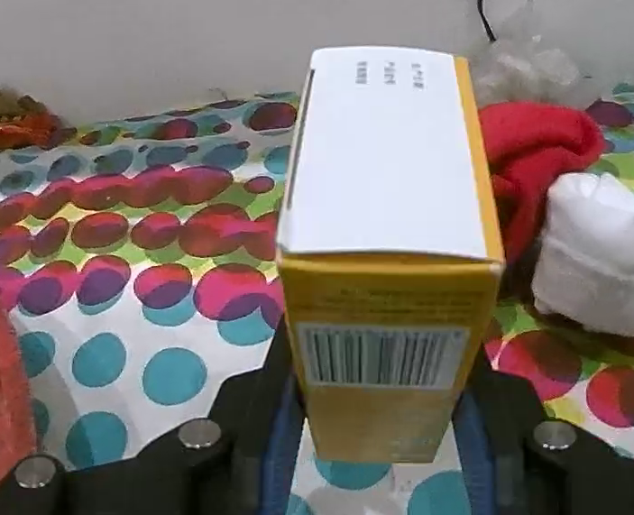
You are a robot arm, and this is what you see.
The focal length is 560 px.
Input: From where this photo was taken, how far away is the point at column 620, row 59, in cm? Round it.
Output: 29 cm
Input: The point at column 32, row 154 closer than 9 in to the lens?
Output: No
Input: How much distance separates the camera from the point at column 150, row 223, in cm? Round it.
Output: 25 cm
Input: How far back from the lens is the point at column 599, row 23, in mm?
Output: 274 mm
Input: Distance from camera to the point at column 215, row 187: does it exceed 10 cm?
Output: Yes
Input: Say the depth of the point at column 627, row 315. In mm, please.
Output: 145 mm
